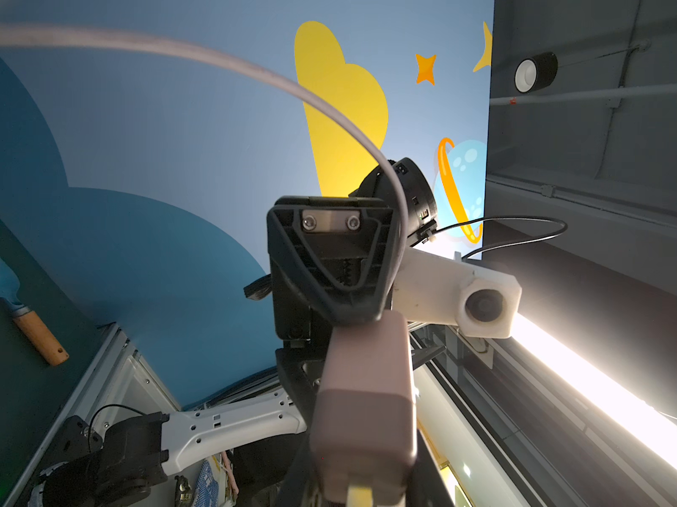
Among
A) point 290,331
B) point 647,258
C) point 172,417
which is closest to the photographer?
point 290,331

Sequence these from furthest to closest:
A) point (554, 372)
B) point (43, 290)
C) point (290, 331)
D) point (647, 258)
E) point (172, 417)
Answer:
point (647, 258) > point (554, 372) > point (43, 290) > point (172, 417) > point (290, 331)

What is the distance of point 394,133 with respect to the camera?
60.0 cm

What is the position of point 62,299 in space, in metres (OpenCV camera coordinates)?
(-0.464, 0.075, 0.511)

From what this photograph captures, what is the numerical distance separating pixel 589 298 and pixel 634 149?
0.88m

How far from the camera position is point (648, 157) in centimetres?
151.0

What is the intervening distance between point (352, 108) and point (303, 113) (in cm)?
9.3

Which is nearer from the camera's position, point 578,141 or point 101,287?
point 101,287

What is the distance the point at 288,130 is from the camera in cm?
55.2

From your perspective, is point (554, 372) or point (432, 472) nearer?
point (432, 472)

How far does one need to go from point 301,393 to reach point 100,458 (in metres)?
0.40

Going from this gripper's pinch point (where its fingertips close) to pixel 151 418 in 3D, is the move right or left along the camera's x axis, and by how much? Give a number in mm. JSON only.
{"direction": "left", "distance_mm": 264}

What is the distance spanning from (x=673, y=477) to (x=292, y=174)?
0.82 m

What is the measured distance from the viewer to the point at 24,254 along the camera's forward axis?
1.557 feet

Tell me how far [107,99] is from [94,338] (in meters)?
0.38

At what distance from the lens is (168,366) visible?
26.75 inches

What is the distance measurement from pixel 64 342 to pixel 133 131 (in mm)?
337

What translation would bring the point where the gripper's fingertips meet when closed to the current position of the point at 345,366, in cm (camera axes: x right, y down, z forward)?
(-0.5, -2.3, 0.0)

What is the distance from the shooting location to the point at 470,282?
0.18m

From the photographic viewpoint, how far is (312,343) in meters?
0.18

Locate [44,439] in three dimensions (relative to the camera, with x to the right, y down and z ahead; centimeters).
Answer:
(-39.1, 23.2, 38.9)

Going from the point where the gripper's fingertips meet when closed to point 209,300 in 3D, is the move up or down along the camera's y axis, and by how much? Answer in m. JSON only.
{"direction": "down", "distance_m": 0.043}

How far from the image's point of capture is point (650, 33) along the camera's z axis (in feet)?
4.83

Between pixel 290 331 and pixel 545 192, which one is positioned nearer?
pixel 290 331

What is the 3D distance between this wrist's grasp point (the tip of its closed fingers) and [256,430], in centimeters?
39.0

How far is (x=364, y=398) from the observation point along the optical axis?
8.1cm

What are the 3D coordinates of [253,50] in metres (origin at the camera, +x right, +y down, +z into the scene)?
(-0.134, -0.305, 0.496)
